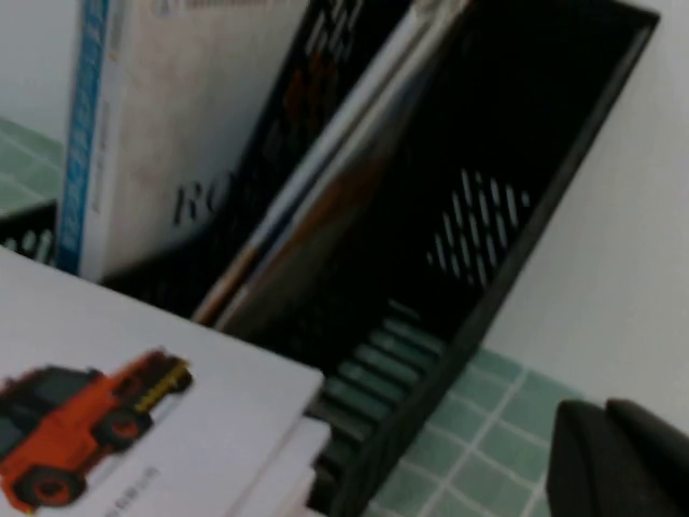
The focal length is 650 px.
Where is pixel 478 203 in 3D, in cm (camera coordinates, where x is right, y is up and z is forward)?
(11.1, 4.9, 50.6)

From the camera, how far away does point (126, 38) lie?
0.932 ft

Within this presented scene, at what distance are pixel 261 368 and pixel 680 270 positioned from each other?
1.092 ft

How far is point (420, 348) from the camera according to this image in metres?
0.503

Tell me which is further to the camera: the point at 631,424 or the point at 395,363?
the point at 395,363

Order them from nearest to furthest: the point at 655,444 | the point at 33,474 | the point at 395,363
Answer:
the point at 655,444 < the point at 33,474 < the point at 395,363

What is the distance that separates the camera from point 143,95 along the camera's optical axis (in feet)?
1.010

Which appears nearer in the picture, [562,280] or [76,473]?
[76,473]

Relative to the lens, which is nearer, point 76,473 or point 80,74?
point 76,473

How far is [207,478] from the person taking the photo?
242 millimetres

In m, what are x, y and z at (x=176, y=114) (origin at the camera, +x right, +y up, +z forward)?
(-0.082, 0.078, 0.335)

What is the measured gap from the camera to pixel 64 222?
34.4 centimetres

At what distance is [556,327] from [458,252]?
98 millimetres

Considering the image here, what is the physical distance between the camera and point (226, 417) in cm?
26.8

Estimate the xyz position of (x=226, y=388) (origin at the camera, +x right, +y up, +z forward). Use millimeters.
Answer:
(-47, -53, 281)

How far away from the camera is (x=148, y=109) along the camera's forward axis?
0.315 m

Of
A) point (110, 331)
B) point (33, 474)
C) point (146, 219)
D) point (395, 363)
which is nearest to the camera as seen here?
point (33, 474)

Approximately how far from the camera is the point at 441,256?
0.534 metres

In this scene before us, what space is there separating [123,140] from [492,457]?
11.79 inches

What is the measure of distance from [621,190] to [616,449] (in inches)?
16.38

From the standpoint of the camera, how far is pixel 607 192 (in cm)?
47.2

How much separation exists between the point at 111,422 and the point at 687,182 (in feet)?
1.302
